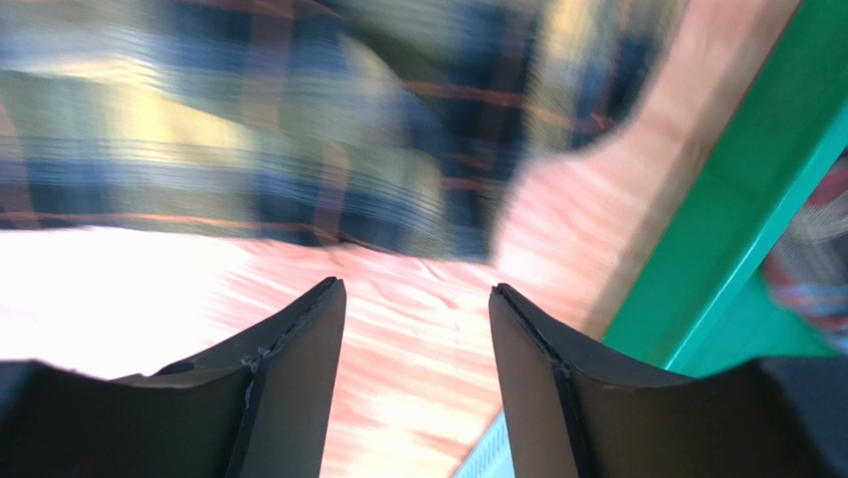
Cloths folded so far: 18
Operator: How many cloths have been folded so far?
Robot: 18 cloths
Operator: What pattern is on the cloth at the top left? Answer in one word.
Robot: Plaid
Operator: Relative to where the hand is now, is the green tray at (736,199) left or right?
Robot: right
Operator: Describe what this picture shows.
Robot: A gripper's two fingers point toward a crumpled checked cloth on a pale wood-look surface, with a green container holding more fabric at the right.
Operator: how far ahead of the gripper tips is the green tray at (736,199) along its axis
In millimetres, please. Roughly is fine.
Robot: 60
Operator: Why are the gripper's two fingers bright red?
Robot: They aren't red; the gripper's fingers are black.
